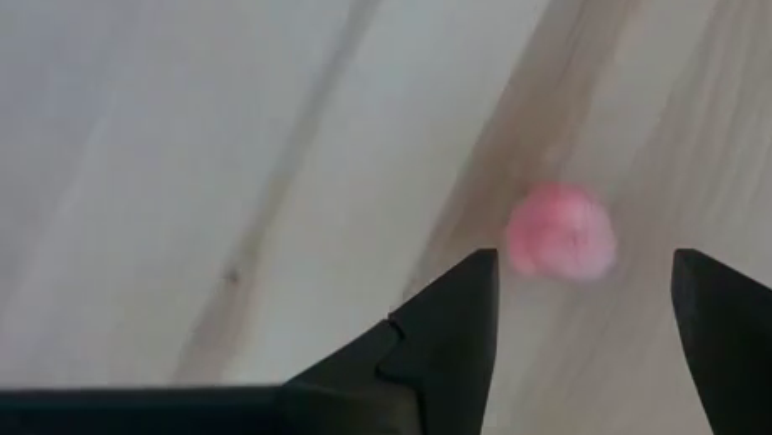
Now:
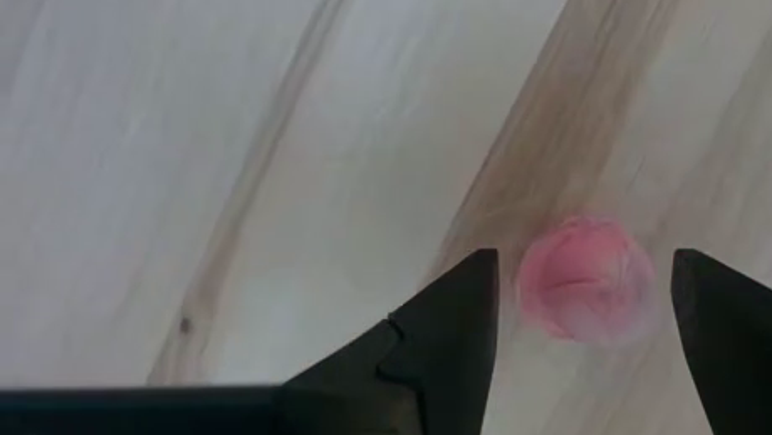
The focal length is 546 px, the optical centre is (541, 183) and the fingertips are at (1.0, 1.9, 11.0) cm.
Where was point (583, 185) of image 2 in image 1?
[555, 160]
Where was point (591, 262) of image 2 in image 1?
[563, 218]
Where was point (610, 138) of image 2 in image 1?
[576, 124]
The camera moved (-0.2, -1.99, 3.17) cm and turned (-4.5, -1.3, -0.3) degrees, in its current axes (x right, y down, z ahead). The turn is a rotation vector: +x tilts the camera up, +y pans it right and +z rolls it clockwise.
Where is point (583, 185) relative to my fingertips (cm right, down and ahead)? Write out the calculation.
Match in image 1: (555, 160)
Lens distortion: small
Without the rotation = (555, 160) rotated by (4.5, 1.3, 0.3) degrees = (568, 117)
Disparity in y = 117 − 185 = -68 px
Pixels from centre = 117 − 183 = -66 px
Depth = (focal length × move down − pixels from centre × move ahead) / disparity = (546 × (-1.99) − (-66) × 3.17) / (-68) = (-1086.54 − (-209.22)) / (-68) = -877.32 / (-68) = 12.9 cm
Right of the camera = (x − centre x) × depth / focal length = (583 − 541) × 12.9 / 546 = 1.0 cm
Down from the camera = (y − centre y) × depth / focal length = (185 − 183) × 12.9 / 546 = 0.0 cm
From the fingertips = (right, down, depth) − fingertips = (1.0, 0.0, 12.9) − (1.0, 1.9, 11.0) = (0.0, -1.9, 1.9) cm
Between the fingers? no
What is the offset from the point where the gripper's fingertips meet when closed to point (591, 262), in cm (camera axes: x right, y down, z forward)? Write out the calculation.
Match in image 1: (563, 218)
Lens distortion: small
Without the rotation = (563, 218) rotated by (4.5, 1.3, 0.3) degrees = (575, 175)
Disparity in y = 175 − 262 = -87 px
Pixels from centre = 175 − 183 = -8 px
Depth = (focal length × move down − pixels from centre × move ahead) / disparity = (546 × (-1.99) − (-8) × 3.17) / (-87) = (-1086.54 − (-25.36)) / (-87) = -1061.18 / (-87) = 12.2 cm
Right of the camera = (x − centre x) × depth / focal length = (591 − 541) × 12.2 / 546 = 1.1 cm
Down from the camera = (y − centre y) × depth / focal length = (262 − 183) × 12.2 / 546 = 1.8 cm
From the fingertips = (right, down, depth) − fingertips = (1.1, 1.8, 12.2) − (1.0, 1.9, 11.0) = (0.1, -0.1, 1.2) cm
Between the fingers? maybe
